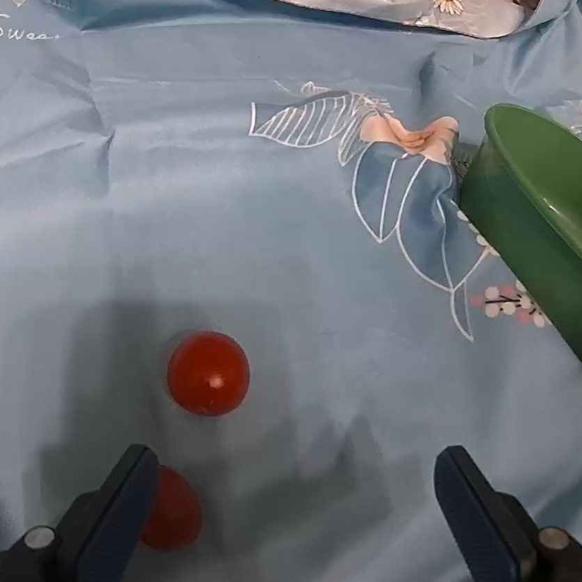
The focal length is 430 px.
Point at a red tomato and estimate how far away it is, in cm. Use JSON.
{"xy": [210, 373], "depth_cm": 14.8}
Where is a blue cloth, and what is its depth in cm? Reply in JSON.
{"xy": [78, 160], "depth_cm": 18.2}
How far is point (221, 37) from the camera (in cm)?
35.0
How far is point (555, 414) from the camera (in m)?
0.186
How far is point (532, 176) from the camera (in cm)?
31.0
